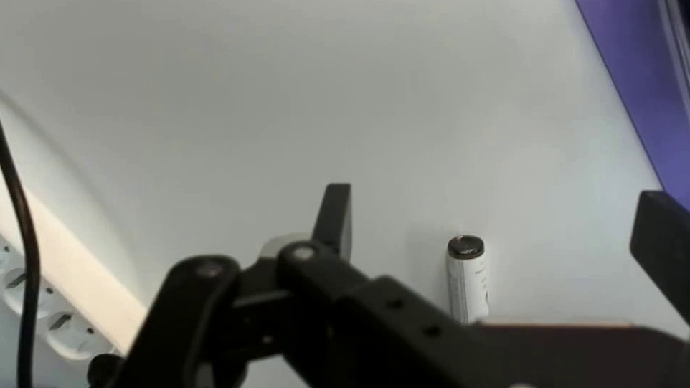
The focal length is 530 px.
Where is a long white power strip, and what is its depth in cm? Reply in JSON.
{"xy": [72, 267], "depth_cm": 37.7}
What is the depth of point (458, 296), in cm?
34.0
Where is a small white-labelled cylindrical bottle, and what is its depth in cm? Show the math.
Pixel: (468, 285)
Endpoints: (447, 280), (488, 278)
Apparent size = sqrt((488 - 447)^2 + (280 - 278)^2) = 41 px
Actual size ≈ 2.7 cm
Depth = focal length * actual size / apparent size = 530 * 2.7 / 41 = 34.9 cm
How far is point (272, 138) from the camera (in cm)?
34.7
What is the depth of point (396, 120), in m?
0.333
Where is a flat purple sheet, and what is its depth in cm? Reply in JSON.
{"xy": [641, 51], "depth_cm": 30.2}
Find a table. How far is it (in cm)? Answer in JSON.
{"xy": [337, 67], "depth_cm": 32.8}
